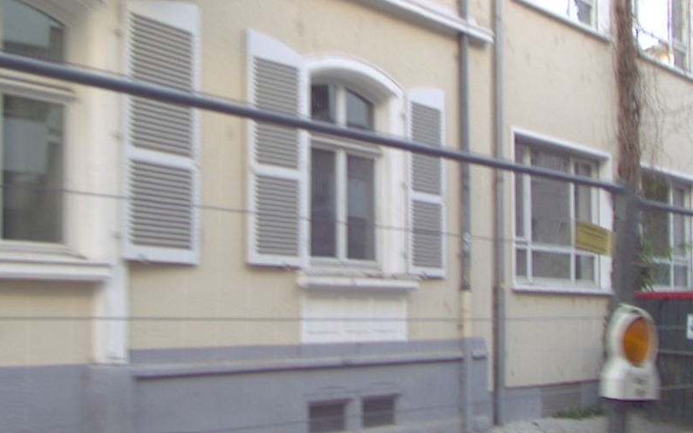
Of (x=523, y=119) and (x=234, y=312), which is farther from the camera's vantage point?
(x=523, y=119)

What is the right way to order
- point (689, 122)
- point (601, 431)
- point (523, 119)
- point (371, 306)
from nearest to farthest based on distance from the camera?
point (371, 306)
point (601, 431)
point (523, 119)
point (689, 122)

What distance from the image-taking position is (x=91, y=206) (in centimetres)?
701

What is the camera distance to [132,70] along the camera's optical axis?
1807 mm

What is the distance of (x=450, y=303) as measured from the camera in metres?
10.6

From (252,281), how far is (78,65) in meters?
6.57

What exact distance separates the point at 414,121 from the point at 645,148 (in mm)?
6138

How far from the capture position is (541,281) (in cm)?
1241

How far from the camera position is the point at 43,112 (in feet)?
25.1

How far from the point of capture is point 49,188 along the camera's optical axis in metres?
7.51

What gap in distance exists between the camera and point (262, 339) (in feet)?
27.1

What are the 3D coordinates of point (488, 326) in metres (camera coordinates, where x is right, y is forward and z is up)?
(1.78, 11.10, -1.36)

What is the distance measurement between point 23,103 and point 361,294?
3.96 m

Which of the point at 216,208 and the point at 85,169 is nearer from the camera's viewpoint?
the point at 85,169

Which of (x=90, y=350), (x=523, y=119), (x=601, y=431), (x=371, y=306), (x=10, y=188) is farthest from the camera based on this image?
(x=523, y=119)

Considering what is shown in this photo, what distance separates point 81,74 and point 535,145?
39.1 ft

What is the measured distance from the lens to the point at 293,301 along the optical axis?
862 cm

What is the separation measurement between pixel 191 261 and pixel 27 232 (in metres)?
1.63

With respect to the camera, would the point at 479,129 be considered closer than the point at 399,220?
No

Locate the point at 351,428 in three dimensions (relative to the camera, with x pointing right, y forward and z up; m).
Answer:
(0.05, 9.09, -2.17)

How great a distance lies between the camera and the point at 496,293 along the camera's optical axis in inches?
456

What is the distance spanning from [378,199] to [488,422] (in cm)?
307

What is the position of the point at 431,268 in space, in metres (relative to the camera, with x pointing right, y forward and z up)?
(0.98, 10.28, -0.60)
